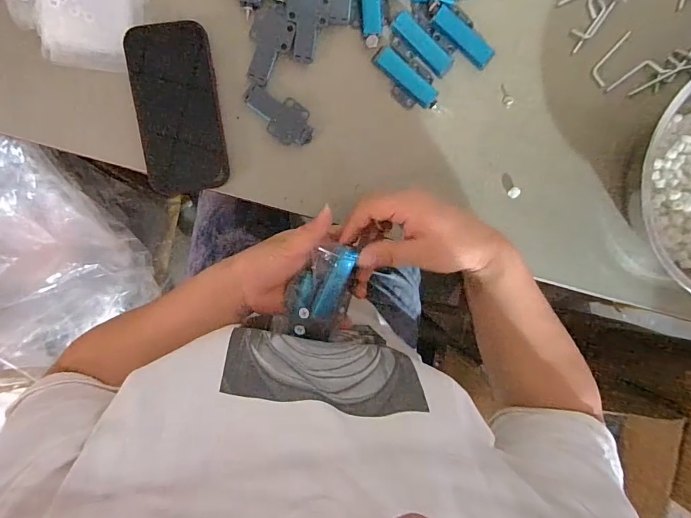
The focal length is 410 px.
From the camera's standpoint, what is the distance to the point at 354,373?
329 mm

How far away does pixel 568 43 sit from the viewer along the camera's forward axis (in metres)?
0.477

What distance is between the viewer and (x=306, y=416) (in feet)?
0.944

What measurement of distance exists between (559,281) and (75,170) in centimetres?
78.0

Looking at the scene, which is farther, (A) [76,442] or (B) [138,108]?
(B) [138,108]

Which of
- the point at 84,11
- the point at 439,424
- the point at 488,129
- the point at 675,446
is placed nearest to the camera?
the point at 439,424

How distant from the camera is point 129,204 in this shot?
736 millimetres

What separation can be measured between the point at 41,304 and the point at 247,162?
541mm

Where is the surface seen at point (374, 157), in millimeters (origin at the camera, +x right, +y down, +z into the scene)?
(30, -111, 451)

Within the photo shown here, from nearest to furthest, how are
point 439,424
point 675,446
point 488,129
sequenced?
point 439,424, point 488,129, point 675,446

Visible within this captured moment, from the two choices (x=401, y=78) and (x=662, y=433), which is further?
(x=662, y=433)

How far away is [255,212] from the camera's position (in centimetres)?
57.1

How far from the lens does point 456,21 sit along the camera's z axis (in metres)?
0.442

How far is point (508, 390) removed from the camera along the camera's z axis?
0.427 meters

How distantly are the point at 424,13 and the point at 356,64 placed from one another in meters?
0.088

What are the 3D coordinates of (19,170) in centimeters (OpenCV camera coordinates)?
(-55.8, -15.1, 63.8)

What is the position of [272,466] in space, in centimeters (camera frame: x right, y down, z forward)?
(-4.6, 12.9, 24.9)

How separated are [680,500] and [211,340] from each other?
2.250 feet

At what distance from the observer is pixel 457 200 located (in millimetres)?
462

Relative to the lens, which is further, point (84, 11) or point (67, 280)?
point (67, 280)

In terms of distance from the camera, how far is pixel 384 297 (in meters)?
0.610

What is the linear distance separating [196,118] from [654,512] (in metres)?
0.824

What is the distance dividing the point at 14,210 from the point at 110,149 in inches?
17.99
